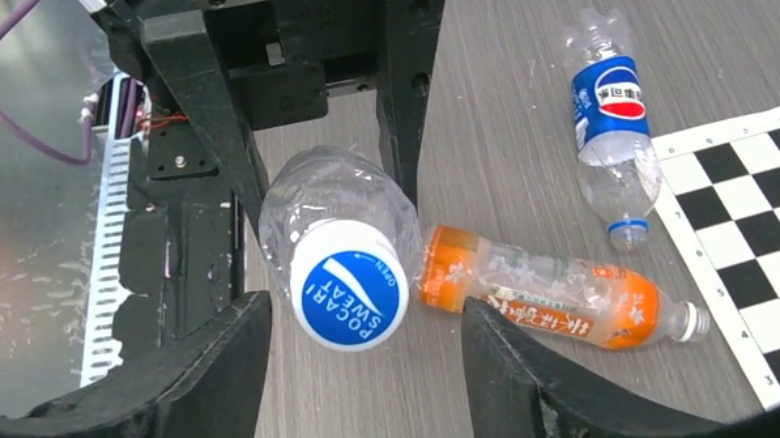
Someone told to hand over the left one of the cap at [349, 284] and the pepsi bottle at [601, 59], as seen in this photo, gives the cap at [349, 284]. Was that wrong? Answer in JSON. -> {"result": "no"}
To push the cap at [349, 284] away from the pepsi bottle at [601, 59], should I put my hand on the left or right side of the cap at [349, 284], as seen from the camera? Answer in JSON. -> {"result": "right"}
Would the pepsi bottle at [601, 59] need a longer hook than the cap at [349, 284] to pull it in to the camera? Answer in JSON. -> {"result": "yes"}
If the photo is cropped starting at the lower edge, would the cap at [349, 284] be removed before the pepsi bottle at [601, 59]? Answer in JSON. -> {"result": "yes"}
